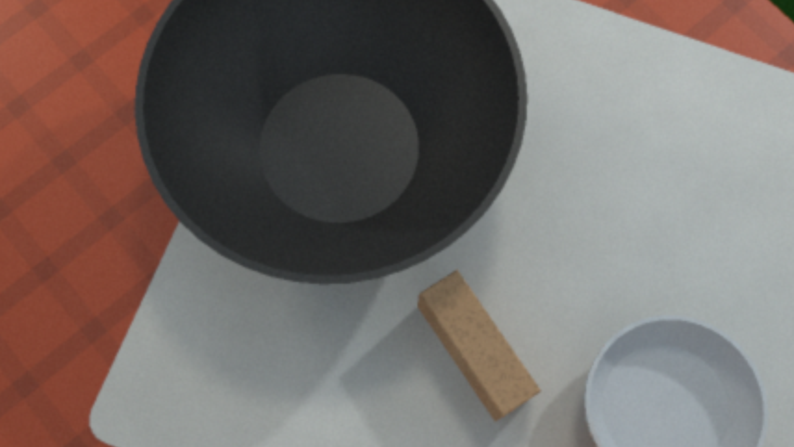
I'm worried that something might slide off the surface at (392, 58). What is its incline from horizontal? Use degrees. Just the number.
45

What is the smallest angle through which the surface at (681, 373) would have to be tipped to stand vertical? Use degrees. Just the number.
90

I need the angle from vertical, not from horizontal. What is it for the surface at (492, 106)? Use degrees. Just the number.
32

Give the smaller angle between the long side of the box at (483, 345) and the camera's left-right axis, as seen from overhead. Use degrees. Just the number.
57

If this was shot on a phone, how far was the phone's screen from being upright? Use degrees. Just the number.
72

